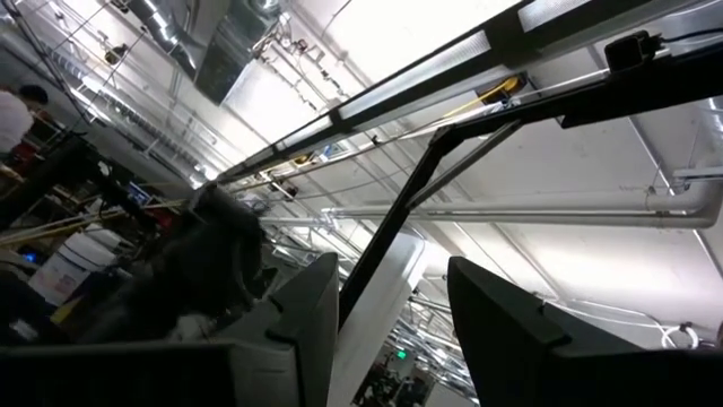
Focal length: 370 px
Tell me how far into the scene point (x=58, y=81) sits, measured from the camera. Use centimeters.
419.8 centimeters.
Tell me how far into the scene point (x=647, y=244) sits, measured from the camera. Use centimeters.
282.1 centimeters.
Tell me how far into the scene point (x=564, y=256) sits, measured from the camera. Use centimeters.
346.5 centimeters.
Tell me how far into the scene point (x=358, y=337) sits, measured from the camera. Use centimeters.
413.4 centimeters.
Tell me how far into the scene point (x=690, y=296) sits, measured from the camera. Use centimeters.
305.2 centimeters.
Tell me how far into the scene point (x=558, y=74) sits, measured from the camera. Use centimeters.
210.7 centimeters.
